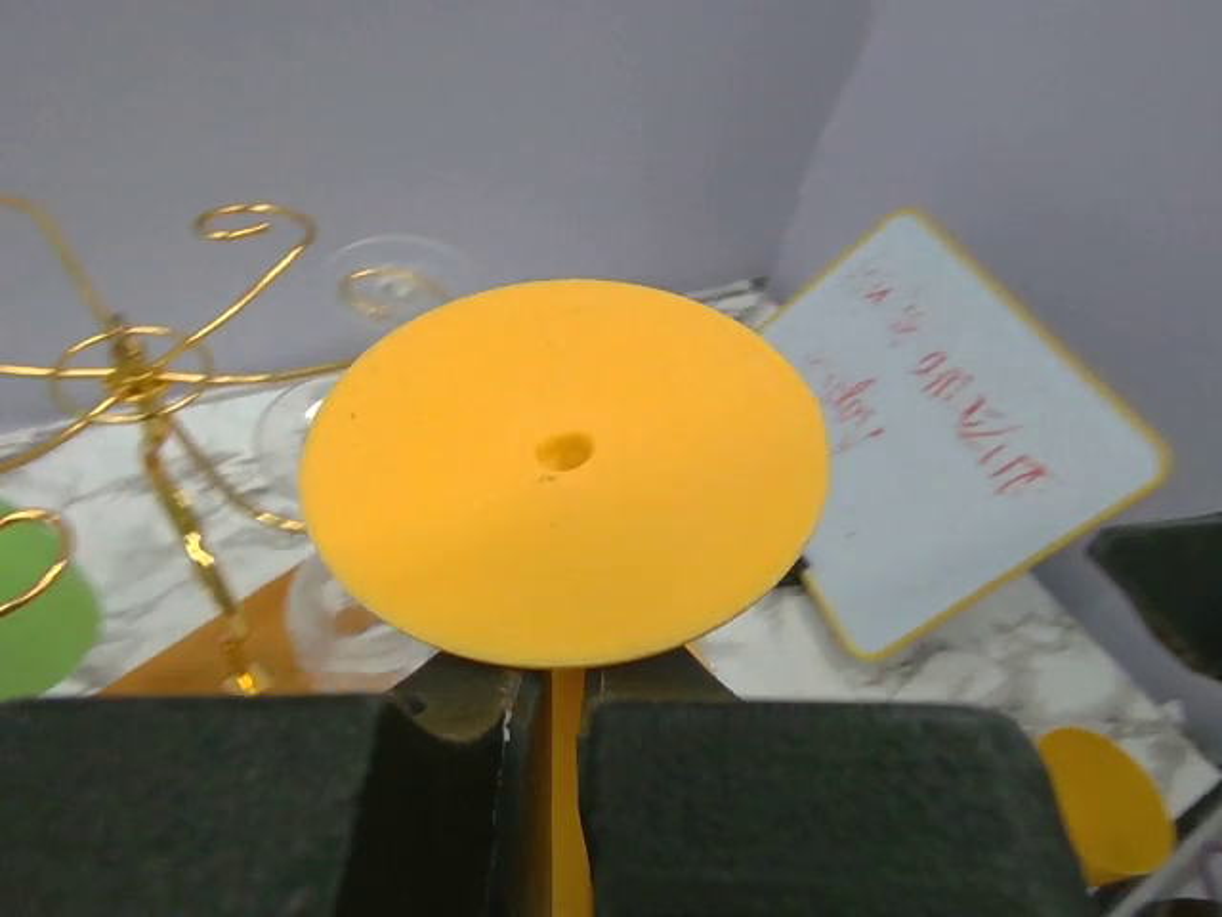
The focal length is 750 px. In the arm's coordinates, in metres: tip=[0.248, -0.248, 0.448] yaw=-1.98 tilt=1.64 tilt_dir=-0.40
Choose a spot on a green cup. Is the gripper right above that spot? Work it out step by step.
Green cup: pixel (48, 635)
Spot straight below the gripper: (583, 562)
Error right in the image ≈ -0.207 m
Error up in the image ≈ 0.086 m (measured in the arm's xy plane; from this camera angle, the point appears below the landing spot)
Image right, in the arm's axes = (cos(yaw), sin(yaw)) = (cos(-1.98), sin(-1.98)) = (-0.398, -0.917)
Image up, in the arm's axes = (-sin(yaw), cos(yaw)) = (0.917, -0.398)
Move = error right * image right + error up * image up = -0.207 * (-0.398, -0.917) + 0.086 * (0.917, -0.398) = (0.161, 0.156) m
New position = tip + move = (0.248, -0.248) + (0.161, 0.156) = (0.409, -0.092) m
Distance to move = sqrt(0.161^2 + 0.156^2) = 0.224 m
Lined up (within 0.02 m)? 0.224 >= 0.02, so no
